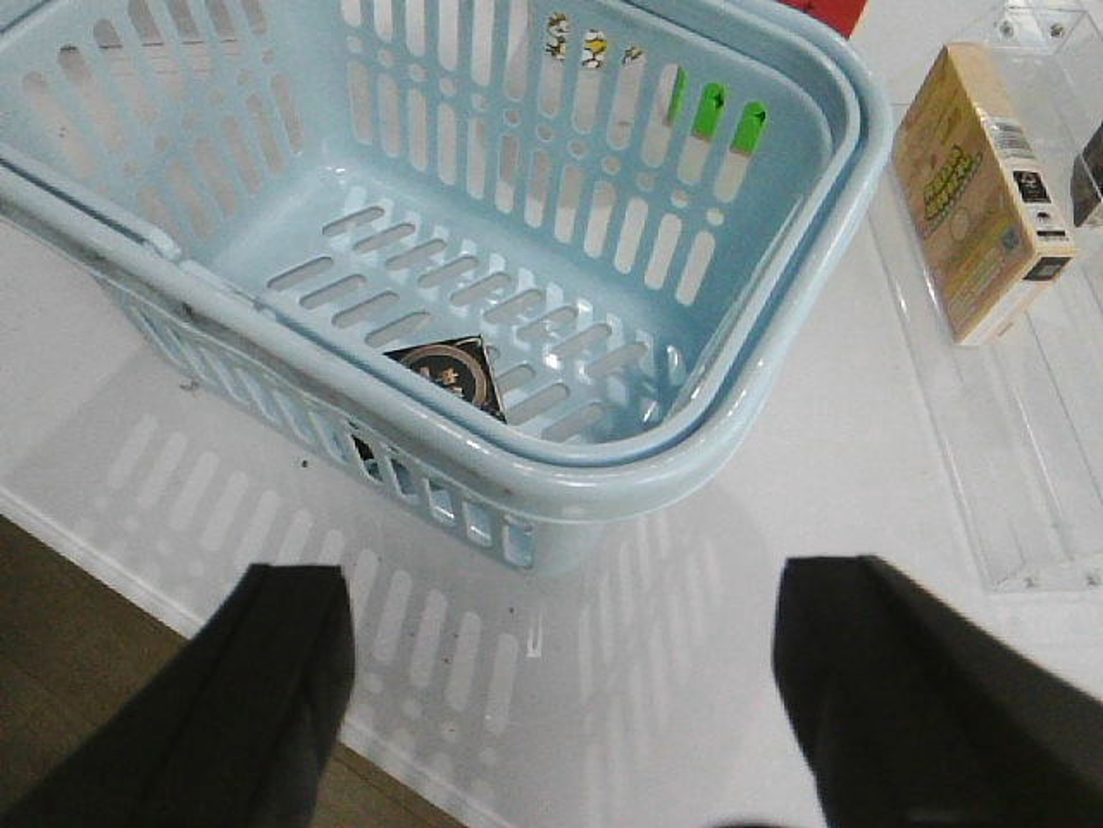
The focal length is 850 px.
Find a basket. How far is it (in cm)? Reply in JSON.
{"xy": [617, 190], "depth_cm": 41.9}
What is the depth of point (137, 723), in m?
0.08
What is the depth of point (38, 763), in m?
1.03
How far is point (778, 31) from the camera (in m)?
0.33
